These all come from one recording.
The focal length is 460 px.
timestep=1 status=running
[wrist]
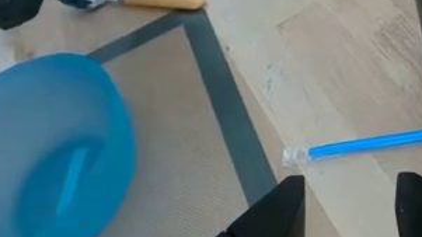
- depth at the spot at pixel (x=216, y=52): 0.413 metres.
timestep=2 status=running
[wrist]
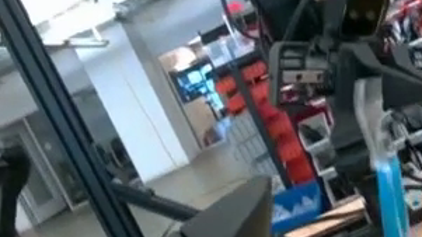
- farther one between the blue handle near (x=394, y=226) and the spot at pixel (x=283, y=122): The spot at pixel (x=283, y=122).
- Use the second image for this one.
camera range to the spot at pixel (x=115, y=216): 0.687 metres.
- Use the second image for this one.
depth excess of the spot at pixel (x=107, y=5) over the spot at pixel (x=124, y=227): 4.513 metres.
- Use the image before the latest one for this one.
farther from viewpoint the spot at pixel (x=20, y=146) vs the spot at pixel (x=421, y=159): The spot at pixel (x=20, y=146).
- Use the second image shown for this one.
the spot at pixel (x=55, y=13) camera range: 4.949 metres.
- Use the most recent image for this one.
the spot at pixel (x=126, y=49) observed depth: 5.360 metres.
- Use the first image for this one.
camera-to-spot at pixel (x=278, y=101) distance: 0.353 metres.
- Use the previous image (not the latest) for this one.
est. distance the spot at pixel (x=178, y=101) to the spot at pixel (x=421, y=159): 0.207 metres.
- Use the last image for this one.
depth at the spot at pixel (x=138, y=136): 5.435 metres.
